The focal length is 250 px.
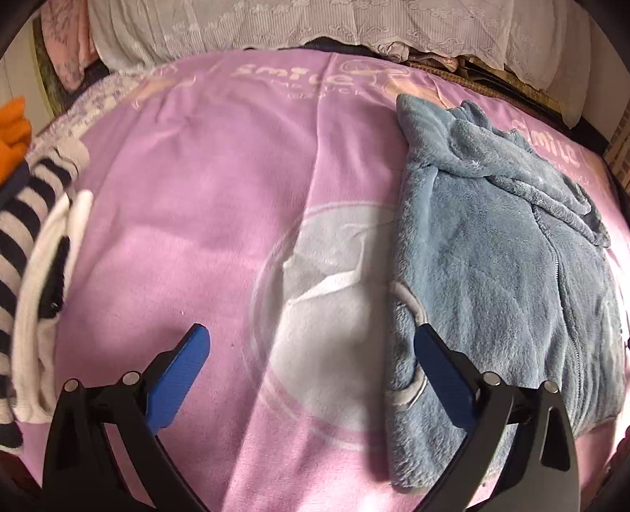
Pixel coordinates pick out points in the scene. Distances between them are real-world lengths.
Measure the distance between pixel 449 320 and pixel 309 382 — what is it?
8.2 centimetres

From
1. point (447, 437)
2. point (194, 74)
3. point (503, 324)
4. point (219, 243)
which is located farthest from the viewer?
point (194, 74)

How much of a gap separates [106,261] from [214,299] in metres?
0.094

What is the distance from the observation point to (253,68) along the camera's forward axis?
0.385 m

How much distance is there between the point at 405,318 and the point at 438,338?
29mm

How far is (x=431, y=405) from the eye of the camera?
0.300 ft

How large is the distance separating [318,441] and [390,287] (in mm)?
92

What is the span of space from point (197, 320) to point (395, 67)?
1.968ft

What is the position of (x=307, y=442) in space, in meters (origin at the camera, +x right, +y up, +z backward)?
(-0.003, -0.091, -0.096)

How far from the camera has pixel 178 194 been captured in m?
0.176

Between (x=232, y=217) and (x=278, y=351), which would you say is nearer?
(x=278, y=351)

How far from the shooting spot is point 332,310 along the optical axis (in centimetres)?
13.7

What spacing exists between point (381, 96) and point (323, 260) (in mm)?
345

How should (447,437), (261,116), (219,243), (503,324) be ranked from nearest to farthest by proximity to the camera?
1. (447,437)
2. (503,324)
3. (219,243)
4. (261,116)

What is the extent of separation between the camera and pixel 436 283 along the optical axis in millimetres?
132

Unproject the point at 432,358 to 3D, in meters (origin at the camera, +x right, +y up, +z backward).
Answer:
(0.048, -0.041, -0.086)

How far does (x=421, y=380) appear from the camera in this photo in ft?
0.325

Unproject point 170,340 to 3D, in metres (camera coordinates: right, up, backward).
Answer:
(-0.081, -0.047, -0.116)

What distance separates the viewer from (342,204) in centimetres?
18.2

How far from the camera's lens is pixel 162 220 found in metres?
0.160

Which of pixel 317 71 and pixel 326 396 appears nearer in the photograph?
pixel 326 396

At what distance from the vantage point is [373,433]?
0.098 meters

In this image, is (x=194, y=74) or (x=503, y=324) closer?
(x=503, y=324)
